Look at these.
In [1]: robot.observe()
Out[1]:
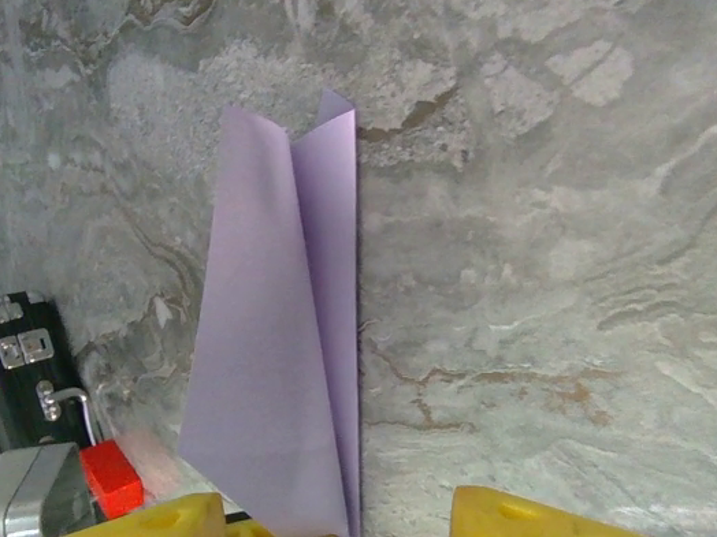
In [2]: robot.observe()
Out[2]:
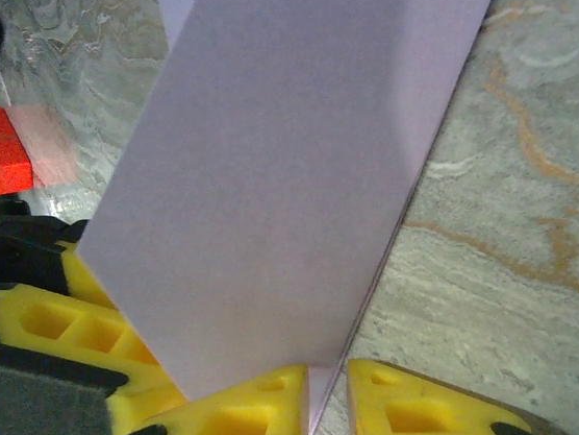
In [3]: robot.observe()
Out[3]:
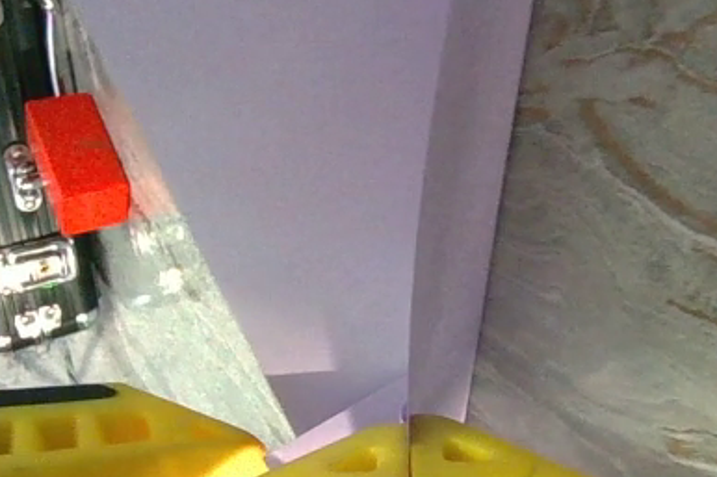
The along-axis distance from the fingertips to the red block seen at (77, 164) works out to 9.0 inches.
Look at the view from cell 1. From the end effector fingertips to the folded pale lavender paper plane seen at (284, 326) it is 3.6 inches.
